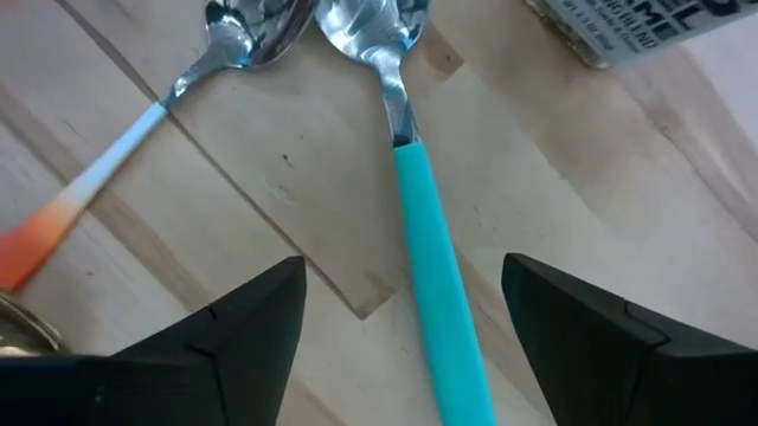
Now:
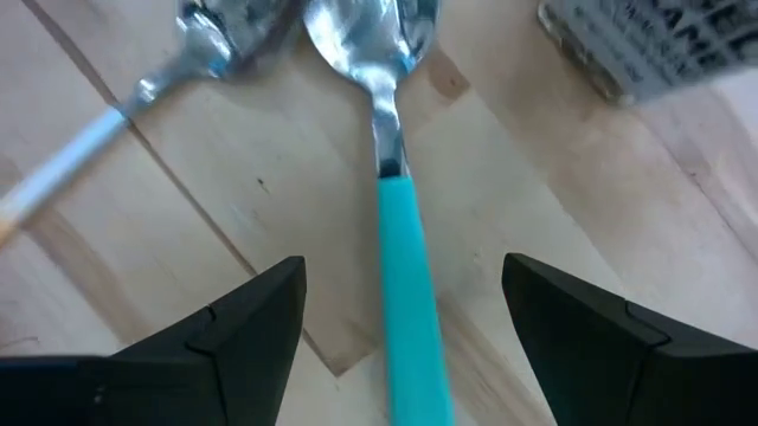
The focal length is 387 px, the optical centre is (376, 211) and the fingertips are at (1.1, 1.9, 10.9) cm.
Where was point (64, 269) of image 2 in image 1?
[126, 244]
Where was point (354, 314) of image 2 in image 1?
[374, 266]
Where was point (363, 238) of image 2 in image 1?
[380, 200]
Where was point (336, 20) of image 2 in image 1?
[344, 12]
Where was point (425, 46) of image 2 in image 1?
[421, 27]
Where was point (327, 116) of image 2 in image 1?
[340, 96]
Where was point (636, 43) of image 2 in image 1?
[604, 16]
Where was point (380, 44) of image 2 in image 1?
[383, 28]
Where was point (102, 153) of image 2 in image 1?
[148, 142]
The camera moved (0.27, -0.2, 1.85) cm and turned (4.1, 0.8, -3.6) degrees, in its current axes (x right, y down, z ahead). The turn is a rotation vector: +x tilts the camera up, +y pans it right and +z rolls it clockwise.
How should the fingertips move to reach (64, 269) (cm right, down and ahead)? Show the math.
In image 1: (126, 244)
Lens distortion: small
Corrected for the turn = (126, 244) rotated by (-4.1, -0.8, 3.6) degrees = (114, 256)
Parallax in x = 114 - 64 = 50 px
Pixels from centre = 114 - 376 = -262 px
Depth = (focal length * move right - pixels from centre * move ahead) / parallax = (387 * 0.27 - (-262) * 1.85) / 50 = (104.49 - (-484.7)) / 50 = 589.19 / 50 = 11.8 cm
Right of the camera ~ -9.7 cm
Down from the camera ~ 1.8 cm
Offset = (right, down, depth) - fingertips = (-9.7, 1.8, 11.8) - (1.1, 1.9, 10.9) = (-10.8, -0.1, 0.9) cm
Between the fingers? no
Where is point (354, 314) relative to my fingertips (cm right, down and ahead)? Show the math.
In image 1: (374, 266)
Lens distortion: small
Corrected for the turn = (374, 266) rotated by (-4.1, -0.8, 3.6) degrees = (364, 294)
Parallax in y = 294 - 314 = -20 px
Pixels from centre = 294 - 211 = 83 px
Depth = (focal length * move down - pixels from centre * move ahead) / parallax = (387 * (-0.2) - 83 * 1.85) / (-20) = (-77.4 - 153.55) / (-20) = -230.95 / (-20) = 11.5 cm
Right of the camera = (x - centre x) * depth / focal length = (354 - 376) * 11.5 / 387 = -0.7 cm
Down from the camera = (y - centre y) * depth / focal length = (314 - 211) * 11.5 / 387 = 3.1 cm
Offset = (right, down, depth) - fingertips = (-0.7, 3.1, 11.5) - (1.1, 1.9, 10.9) = (-1.8, 1.2, 0.6) cm
Between the fingers? maybe
